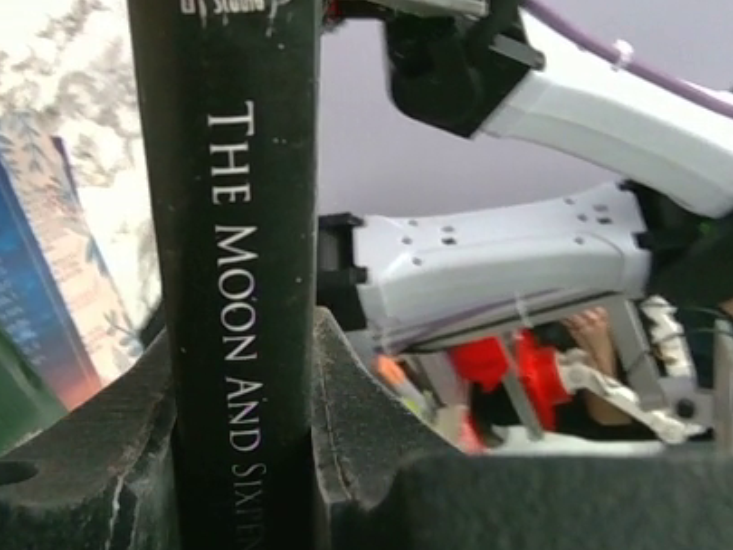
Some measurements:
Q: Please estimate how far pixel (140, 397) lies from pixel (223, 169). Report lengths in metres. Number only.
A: 0.039
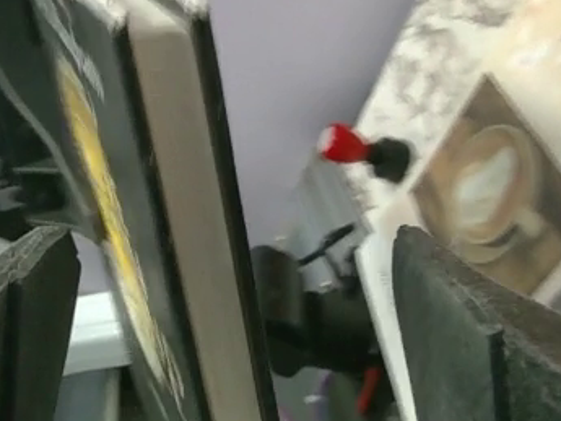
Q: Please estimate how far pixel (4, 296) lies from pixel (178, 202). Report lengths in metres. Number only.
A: 0.037
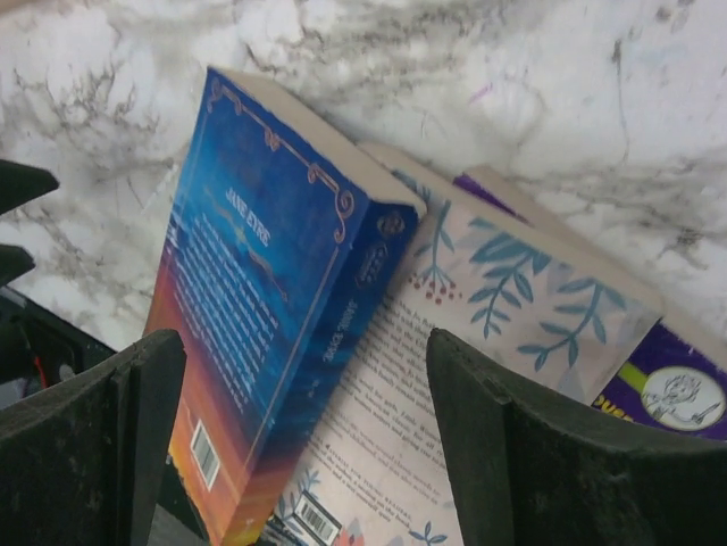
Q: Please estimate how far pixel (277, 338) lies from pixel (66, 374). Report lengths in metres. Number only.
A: 0.364
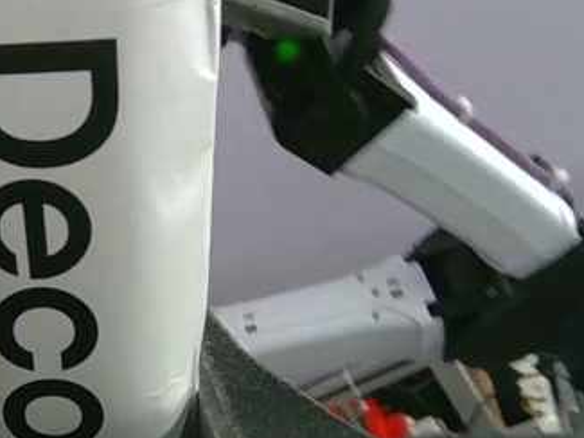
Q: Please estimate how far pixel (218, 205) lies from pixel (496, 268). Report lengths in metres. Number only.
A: 0.393
